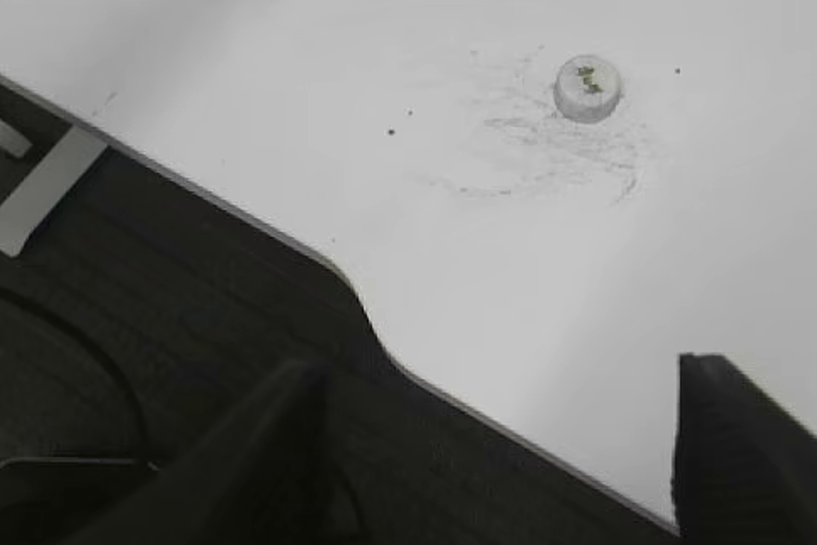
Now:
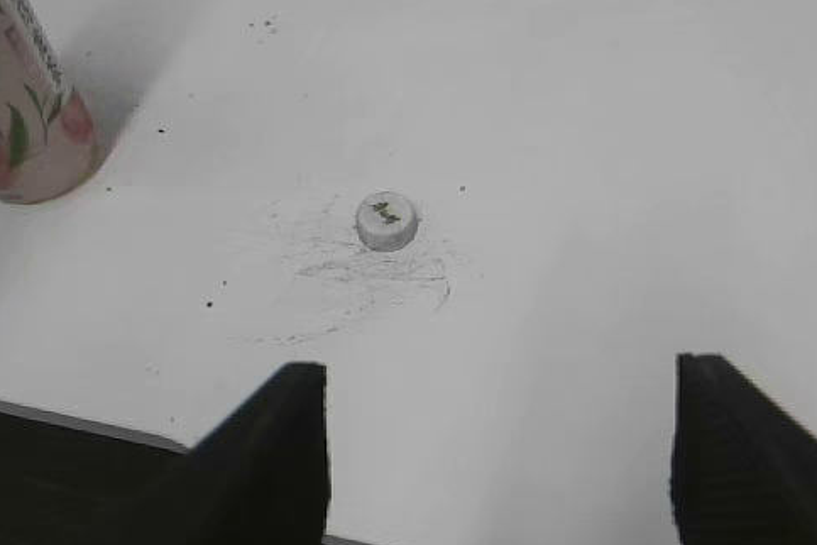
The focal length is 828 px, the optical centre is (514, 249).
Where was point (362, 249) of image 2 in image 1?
[554, 113]
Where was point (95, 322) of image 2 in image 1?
[279, 120]
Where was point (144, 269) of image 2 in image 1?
[335, 77]
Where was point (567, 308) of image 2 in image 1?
[756, 237]
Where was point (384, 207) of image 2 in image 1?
[589, 73]
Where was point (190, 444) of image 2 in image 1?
[345, 269]
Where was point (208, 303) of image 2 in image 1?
[390, 131]
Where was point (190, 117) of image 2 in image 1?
out of view
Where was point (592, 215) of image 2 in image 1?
[815, 139]
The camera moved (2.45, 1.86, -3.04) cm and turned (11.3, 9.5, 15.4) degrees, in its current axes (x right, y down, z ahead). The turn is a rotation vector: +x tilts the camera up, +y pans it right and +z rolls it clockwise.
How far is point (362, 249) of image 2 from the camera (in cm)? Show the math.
Same point in image 1: (554, 113)
Lens distortion: small
Corrected for the turn = (554, 113) rotated by (-11.3, -9.5, -15.4) degrees = (402, 288)
Parallax in x = 402 - 362 = 40 px
Pixels from centre = 402 - 514 = -112 px
Depth = (focal length * move right - pixels from centre * move ahead) / parallax = (828 * 2.45 - (-112) * (-3.04)) / 40 = (2028.6 - 340.48) / 40 = 1688.12 / 40 = 42.2 cm
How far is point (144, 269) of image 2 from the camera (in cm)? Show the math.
Same point in image 1: (335, 77)
Lens distortion: small
Corrected for the turn = (335, 77) rotated by (-11.3, -9.5, -15.4) degrees = (170, 311)
Parallax in y = 311 - 269 = 42 px
Pixels from centre = 311 - 249 = 62 px
Depth = (focal length * move down - pixels from centre * move ahead) / parallax = (828 * 1.86 - 62 * (-3.04)) / 42 = (1540.08 - (-188.48)) / 42 = 1728.56 / 42 = 41.2 cm
